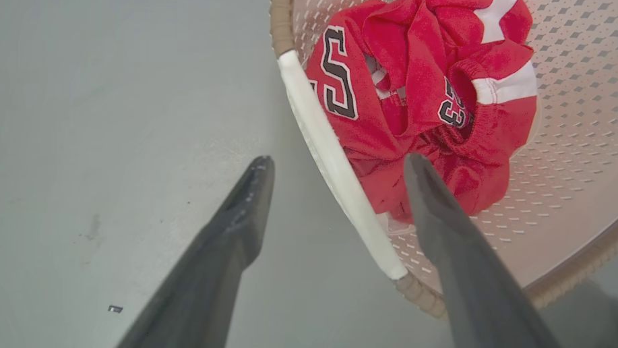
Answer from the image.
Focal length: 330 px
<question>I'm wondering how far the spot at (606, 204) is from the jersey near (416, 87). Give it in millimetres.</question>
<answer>169</answer>
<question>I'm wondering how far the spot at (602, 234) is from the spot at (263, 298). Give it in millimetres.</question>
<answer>274</answer>
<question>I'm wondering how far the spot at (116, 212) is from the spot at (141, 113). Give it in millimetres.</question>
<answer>90</answer>
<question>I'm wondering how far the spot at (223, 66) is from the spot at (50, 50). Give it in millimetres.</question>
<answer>152</answer>
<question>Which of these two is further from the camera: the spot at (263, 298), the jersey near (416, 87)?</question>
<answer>spot at (263, 298)</answer>
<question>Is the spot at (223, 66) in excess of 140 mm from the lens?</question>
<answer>yes</answer>
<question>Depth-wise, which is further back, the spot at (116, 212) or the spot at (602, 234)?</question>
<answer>spot at (116, 212)</answer>
